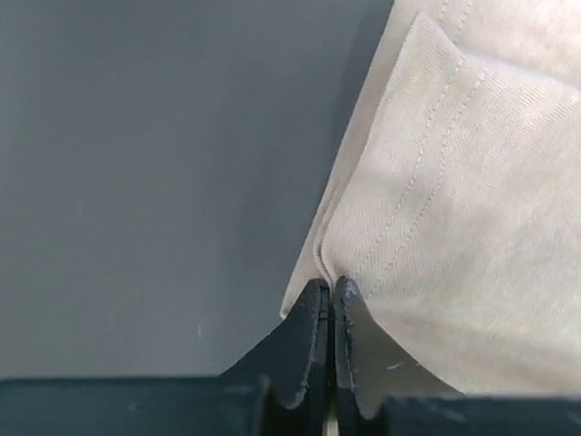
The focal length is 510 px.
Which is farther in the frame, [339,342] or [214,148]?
[214,148]

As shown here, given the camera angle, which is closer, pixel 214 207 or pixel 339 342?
pixel 339 342

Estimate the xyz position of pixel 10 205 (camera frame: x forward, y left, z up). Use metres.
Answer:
(0.157, 0.083, 0.004)

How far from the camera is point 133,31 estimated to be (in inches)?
6.09

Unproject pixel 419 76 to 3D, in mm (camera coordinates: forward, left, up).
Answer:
(143, -37, 40)

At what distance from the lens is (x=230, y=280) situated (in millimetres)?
155

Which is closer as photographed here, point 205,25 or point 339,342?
point 339,342

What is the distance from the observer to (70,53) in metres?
0.155

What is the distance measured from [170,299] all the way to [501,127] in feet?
0.361

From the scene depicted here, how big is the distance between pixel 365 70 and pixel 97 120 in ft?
0.268

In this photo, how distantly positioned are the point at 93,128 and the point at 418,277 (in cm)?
10.6

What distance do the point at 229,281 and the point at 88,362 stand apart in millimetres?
50

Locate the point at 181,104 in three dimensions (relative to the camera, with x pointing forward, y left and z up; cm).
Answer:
(15.4, 3.2, 3.4)

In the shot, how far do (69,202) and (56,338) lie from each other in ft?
0.136

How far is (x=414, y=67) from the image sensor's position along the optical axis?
0.470 ft

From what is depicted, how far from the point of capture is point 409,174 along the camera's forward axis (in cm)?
14.3

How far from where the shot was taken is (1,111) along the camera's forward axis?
0.513 feet

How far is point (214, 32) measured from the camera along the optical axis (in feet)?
0.504

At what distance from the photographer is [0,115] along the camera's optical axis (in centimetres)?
15.6

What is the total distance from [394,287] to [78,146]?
0.103 metres

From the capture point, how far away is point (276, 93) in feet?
0.503
